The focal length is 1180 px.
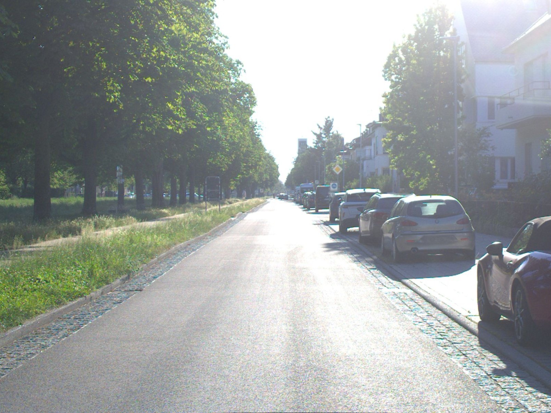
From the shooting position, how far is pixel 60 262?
19482 millimetres

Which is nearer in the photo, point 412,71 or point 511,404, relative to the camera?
point 511,404

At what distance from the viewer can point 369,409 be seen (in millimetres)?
8257

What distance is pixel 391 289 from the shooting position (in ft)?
61.3

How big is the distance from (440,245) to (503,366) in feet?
45.9

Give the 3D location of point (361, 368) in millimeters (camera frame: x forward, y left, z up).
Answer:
(10141, -735, -1384)

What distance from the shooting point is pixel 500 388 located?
30.2ft

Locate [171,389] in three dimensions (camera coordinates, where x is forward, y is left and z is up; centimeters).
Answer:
(907, 80, -140)

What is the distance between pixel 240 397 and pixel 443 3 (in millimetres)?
50659

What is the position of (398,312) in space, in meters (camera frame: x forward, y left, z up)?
(15.15, -1.58, -1.36)

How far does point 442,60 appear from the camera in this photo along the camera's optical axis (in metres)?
55.4

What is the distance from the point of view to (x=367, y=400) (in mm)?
8630

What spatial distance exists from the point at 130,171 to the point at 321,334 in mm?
51003

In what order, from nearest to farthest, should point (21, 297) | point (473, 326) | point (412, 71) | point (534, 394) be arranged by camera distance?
point (534, 394), point (473, 326), point (21, 297), point (412, 71)

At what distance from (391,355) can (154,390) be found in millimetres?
2739

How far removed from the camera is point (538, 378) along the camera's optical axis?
972cm

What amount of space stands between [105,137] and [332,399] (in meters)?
45.1

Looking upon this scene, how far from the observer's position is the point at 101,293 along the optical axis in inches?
683

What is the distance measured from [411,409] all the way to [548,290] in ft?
9.85

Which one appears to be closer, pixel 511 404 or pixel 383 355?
pixel 511 404

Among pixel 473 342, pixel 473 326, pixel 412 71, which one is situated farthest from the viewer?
pixel 412 71

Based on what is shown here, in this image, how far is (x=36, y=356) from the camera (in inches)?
447
